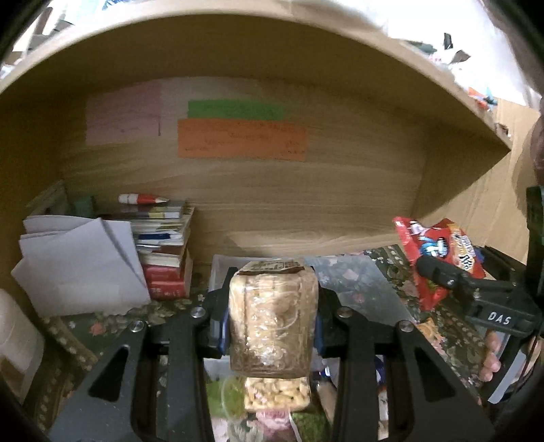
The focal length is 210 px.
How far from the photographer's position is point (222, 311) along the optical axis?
0.081 m

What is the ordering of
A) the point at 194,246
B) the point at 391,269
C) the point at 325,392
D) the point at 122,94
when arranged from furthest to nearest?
the point at 391,269 → the point at 194,246 → the point at 122,94 → the point at 325,392

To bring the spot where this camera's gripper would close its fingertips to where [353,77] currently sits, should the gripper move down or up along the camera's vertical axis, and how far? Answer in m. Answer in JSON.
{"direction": "up", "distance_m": 0.191}

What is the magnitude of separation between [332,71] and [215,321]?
23.7 cm

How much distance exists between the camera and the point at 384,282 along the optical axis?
10.82 inches

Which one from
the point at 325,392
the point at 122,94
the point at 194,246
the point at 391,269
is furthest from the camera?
the point at 391,269

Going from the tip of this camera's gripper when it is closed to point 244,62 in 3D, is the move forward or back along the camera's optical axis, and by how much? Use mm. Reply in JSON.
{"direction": "forward", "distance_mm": 43}

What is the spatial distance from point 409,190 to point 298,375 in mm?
484

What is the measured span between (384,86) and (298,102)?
14.2 cm

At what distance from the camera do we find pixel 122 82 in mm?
189

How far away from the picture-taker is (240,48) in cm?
13.1

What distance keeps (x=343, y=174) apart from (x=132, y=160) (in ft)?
1.205

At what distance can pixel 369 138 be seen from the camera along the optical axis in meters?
0.339

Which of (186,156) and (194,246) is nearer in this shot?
(186,156)

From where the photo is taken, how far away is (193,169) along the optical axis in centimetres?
30.6

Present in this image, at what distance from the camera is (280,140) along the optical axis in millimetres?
314

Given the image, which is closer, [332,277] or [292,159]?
[292,159]

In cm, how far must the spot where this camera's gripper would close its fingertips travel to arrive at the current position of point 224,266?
17.9

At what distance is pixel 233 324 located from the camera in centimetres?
7.8

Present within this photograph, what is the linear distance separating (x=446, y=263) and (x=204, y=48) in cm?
26.8

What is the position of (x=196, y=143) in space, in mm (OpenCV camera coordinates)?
(-115, -116, 287)

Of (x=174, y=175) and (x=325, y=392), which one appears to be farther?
(x=174, y=175)

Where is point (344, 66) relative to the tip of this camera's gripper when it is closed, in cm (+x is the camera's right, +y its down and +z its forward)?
(6.7, -17.5, 1.5)

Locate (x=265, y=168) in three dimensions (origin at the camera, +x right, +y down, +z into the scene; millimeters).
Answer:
(-12, -82, 332)

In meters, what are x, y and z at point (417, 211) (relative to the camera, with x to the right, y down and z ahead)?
(0.359, -0.021, 0.430)

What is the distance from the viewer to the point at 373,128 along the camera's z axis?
0.330 meters
